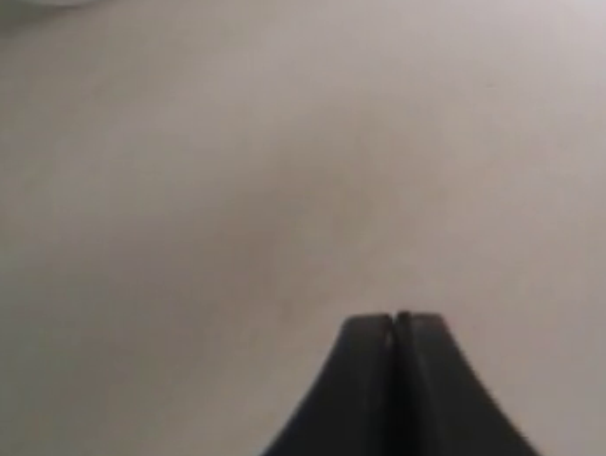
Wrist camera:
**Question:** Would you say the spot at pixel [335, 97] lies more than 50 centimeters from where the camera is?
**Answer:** No.

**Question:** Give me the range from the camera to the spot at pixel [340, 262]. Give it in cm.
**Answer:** 23.6 centimeters.

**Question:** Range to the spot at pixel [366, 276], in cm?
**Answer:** 23.9 centimeters.

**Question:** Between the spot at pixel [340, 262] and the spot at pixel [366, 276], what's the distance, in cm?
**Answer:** 0.9 centimeters.

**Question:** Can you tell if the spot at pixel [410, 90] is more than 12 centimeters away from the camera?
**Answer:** Yes.

